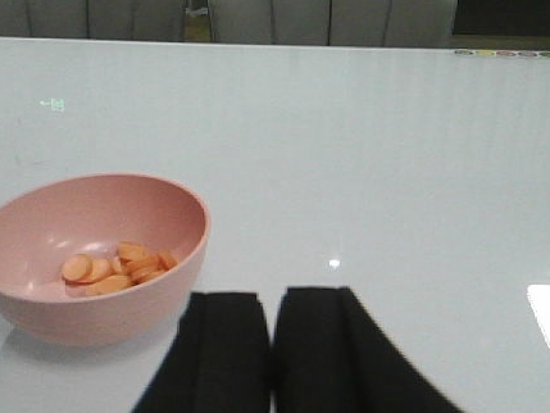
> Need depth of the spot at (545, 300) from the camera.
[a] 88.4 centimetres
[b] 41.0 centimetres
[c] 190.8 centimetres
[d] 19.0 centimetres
b
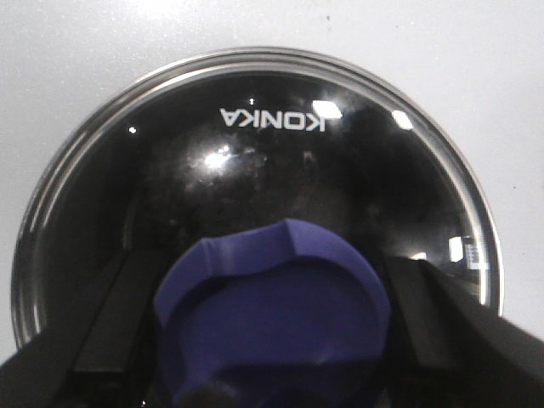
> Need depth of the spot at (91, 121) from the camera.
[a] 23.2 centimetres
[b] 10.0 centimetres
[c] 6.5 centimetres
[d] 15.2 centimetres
d
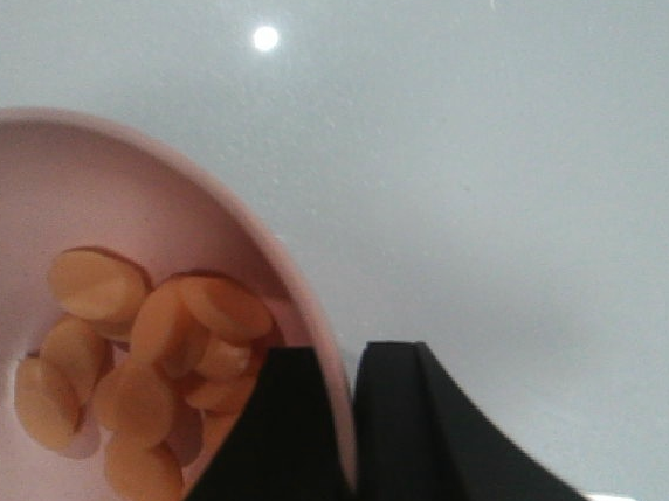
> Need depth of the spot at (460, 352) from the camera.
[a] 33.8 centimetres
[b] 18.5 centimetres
b
